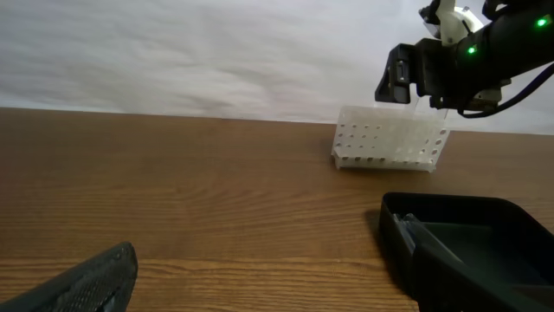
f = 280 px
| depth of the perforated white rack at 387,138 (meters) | 0.466 |
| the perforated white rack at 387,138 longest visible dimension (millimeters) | 186 |
